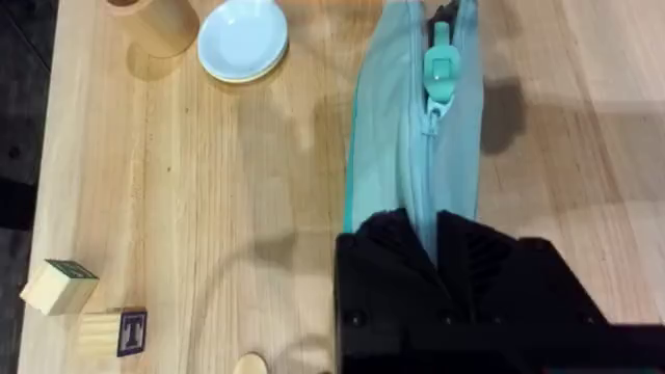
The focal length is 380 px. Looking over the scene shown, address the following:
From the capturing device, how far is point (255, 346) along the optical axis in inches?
10.49

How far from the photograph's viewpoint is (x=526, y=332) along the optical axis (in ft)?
0.36

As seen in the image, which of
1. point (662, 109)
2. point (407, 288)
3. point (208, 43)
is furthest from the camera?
point (208, 43)

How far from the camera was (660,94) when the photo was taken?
268 millimetres

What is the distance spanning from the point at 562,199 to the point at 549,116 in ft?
0.20

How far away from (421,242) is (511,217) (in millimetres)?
122

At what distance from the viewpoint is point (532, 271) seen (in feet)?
0.47

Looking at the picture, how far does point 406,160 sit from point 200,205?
18.3cm

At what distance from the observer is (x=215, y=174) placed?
30.5 cm

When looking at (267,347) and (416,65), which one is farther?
(267,347)

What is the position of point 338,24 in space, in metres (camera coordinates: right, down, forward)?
(0.007, -0.142, 0.323)

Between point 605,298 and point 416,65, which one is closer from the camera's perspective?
point 416,65

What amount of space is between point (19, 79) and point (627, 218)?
1938mm

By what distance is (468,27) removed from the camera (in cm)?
19.6

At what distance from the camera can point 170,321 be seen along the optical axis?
0.920 feet

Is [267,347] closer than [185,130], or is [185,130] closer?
[267,347]

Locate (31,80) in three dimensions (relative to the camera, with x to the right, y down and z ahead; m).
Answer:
(-1.164, -0.431, 1.477)

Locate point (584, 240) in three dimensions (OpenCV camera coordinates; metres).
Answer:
(0.170, 0.033, 0.252)

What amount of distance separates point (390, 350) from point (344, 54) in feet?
0.84

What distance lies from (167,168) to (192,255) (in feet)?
0.25

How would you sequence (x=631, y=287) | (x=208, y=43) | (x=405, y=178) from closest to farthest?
(x=405, y=178), (x=631, y=287), (x=208, y=43)

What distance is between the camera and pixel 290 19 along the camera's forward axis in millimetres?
332

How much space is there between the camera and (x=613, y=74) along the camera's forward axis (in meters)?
0.28
